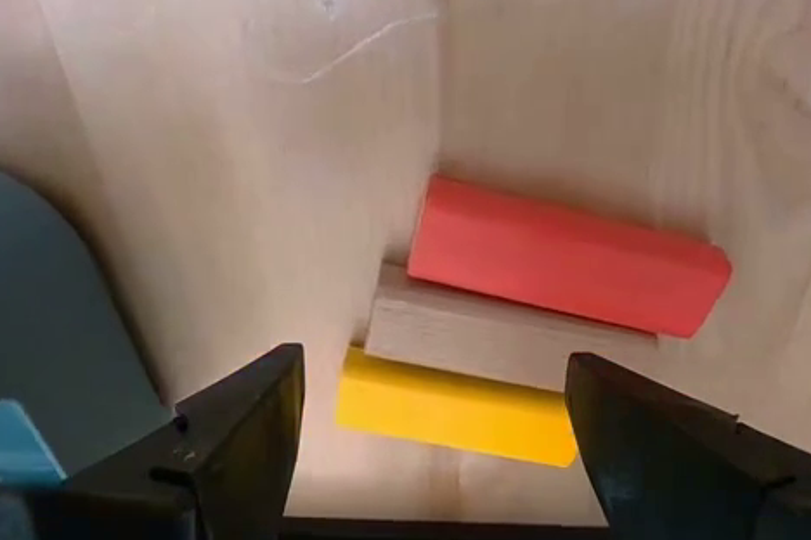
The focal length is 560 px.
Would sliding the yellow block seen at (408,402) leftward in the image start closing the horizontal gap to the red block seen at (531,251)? no
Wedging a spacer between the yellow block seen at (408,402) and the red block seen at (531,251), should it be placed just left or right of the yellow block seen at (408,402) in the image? right
